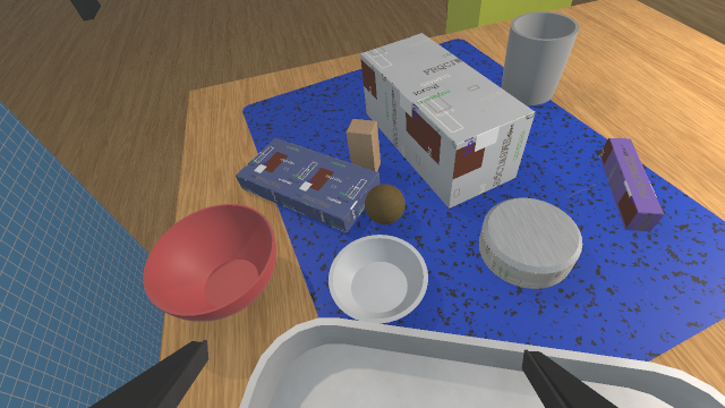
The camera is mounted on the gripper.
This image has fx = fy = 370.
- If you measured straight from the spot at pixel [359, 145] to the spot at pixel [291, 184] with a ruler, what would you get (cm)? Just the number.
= 8.8
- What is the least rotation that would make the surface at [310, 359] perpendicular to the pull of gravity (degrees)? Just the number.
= 0
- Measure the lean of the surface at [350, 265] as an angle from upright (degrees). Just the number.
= 38
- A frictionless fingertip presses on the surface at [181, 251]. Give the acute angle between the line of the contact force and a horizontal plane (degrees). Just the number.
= 26
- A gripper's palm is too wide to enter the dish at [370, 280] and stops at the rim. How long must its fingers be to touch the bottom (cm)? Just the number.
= 2.0
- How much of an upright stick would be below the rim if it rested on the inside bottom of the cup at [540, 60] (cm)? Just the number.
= 9.0
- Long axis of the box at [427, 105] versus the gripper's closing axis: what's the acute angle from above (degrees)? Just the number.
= 63
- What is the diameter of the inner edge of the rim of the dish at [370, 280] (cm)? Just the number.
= 8.2
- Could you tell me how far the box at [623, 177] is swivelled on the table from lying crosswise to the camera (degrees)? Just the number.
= 80
